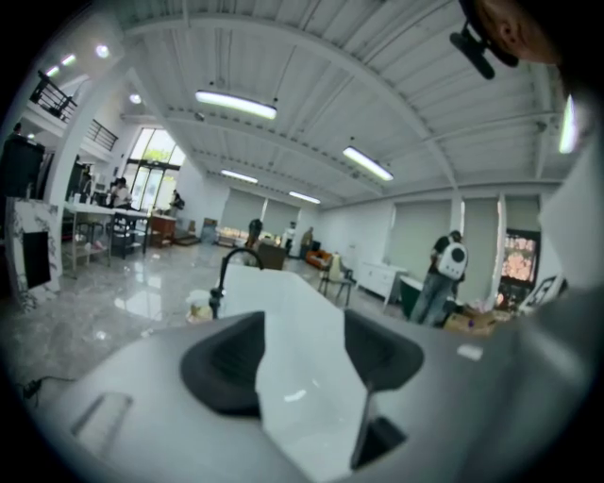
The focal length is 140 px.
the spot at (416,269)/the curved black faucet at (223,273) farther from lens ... spot at (416,269)
